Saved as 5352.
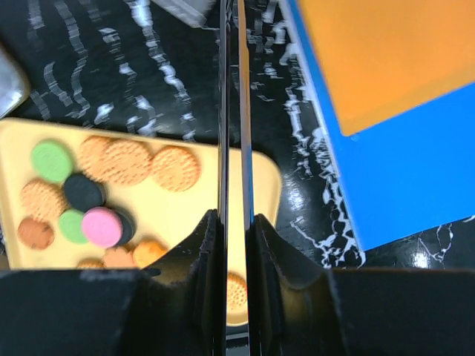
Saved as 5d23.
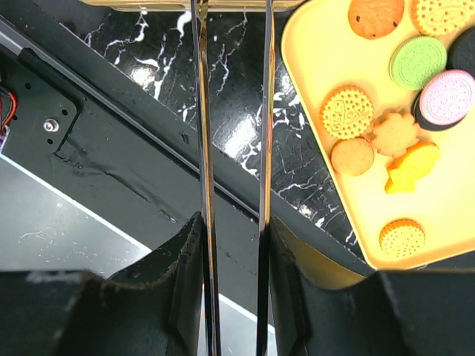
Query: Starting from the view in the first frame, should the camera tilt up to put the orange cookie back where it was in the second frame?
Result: No.
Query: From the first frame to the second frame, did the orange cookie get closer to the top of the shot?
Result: Yes.
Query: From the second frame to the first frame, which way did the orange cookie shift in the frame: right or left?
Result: Left.
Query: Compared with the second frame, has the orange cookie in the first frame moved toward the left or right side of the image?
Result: Left.
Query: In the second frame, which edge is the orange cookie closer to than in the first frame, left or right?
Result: Right.
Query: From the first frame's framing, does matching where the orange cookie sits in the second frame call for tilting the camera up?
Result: No.
